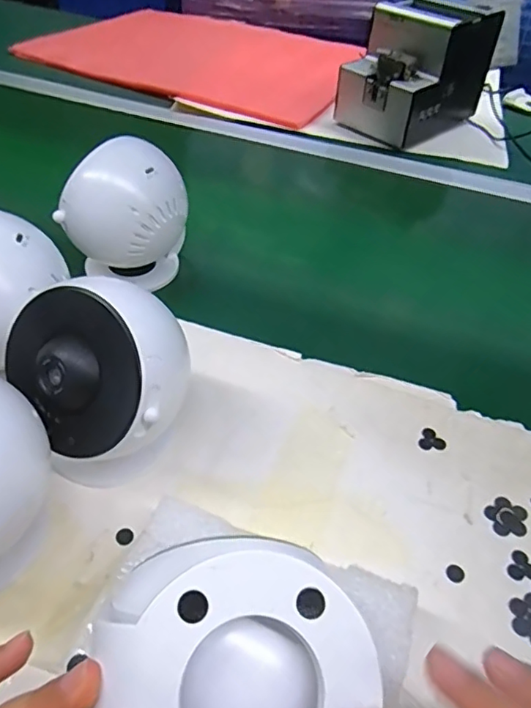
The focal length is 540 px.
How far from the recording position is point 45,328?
310 mm

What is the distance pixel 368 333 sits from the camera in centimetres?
154.9

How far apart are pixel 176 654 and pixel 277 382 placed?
0.26 meters

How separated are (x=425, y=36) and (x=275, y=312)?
2.968ft

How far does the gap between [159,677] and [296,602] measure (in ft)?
0.16

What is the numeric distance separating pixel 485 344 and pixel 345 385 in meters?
1.18

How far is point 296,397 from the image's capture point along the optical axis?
16.12 inches

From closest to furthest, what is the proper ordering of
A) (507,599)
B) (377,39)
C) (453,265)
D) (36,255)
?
(507,599) → (36,255) → (377,39) → (453,265)

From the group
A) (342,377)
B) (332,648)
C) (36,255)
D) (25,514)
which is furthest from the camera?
(342,377)

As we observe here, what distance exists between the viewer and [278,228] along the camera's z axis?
1.40 metres

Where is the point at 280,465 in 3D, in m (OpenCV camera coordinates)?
(0.010, 0.075, 0.369)

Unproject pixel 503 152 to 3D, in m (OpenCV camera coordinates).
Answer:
(0.332, -0.281, 0.760)

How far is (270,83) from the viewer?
88.0cm

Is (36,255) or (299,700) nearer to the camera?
(299,700)

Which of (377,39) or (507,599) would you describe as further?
(377,39)

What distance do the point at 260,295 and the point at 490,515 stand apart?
121.8 cm

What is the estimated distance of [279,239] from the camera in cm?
141.7

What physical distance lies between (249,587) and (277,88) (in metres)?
0.86

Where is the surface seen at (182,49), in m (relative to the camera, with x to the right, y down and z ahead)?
(-0.148, -0.544, 0.965)

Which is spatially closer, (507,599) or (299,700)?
(299,700)

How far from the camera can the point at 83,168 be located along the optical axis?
0.43 meters

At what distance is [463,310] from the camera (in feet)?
4.83

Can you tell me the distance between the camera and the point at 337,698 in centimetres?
17.8
